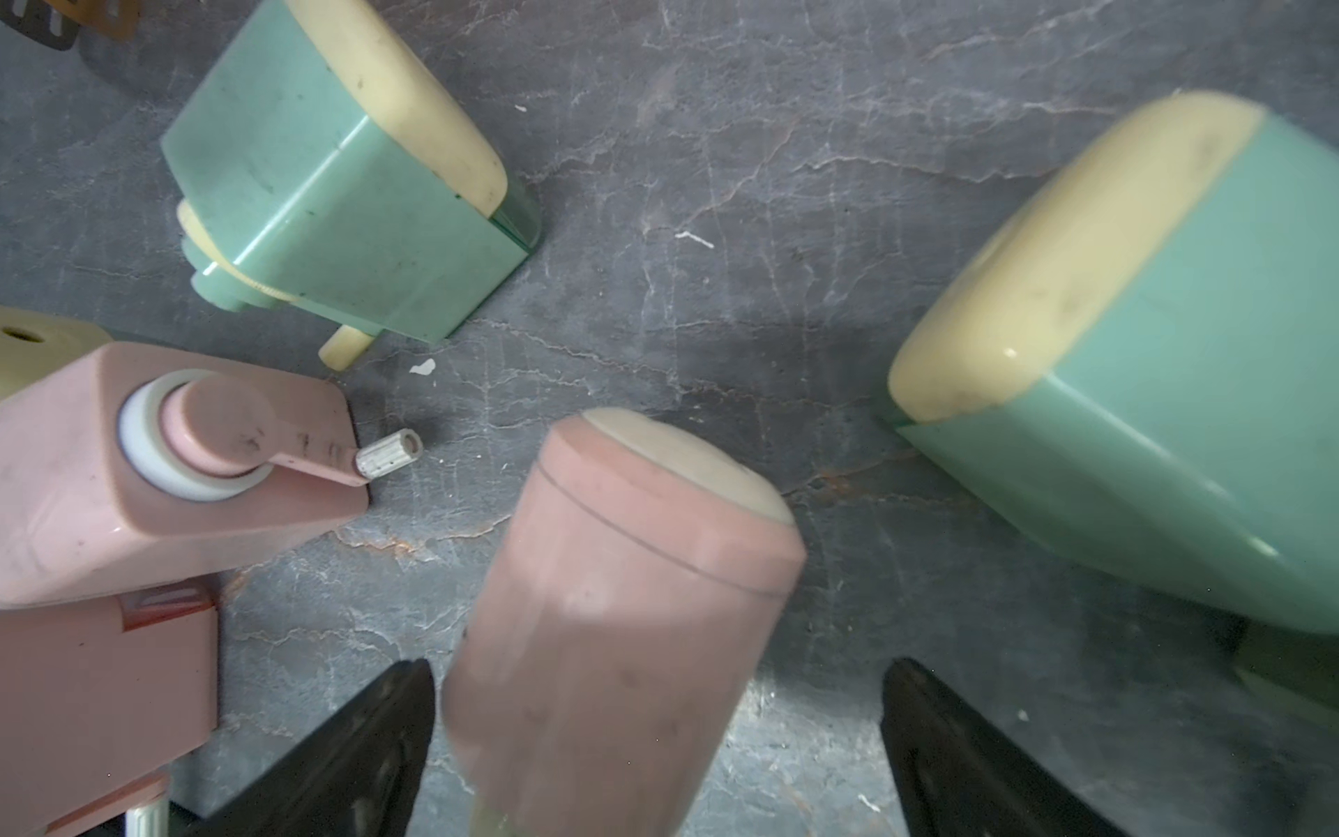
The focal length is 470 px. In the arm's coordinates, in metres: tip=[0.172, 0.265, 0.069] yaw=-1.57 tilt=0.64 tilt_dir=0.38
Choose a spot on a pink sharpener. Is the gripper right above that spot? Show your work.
Pink sharpener: pixel (622, 601)
Where the gripper would land: (658, 683)
Gap right in the picture ≈ 0.001 m
Gap up in the picture ≈ 0.020 m
Picture right, in the arm's axes = (cos(yaw), sin(yaw)) = (cos(-1.57), sin(-1.57)) = (0.001, -1.000)
Picture up, in the arm's axes = (-sin(yaw), cos(yaw)) = (1.000, 0.001)
Move = gap right × picture right + gap up × picture up = 0.001 × (0.001, -1.000) + 0.020 × (1.000, 0.001) = (0.020, -0.001) m
New position = tip + move = (0.172, 0.265) + (0.020, -0.001) = (0.192, 0.264) m
Length of the move = √(0.020² + (-0.001)²) = 0.02002 m
Lined up (within 0.02 m)? 0.02002 ≥ 0.02, so no
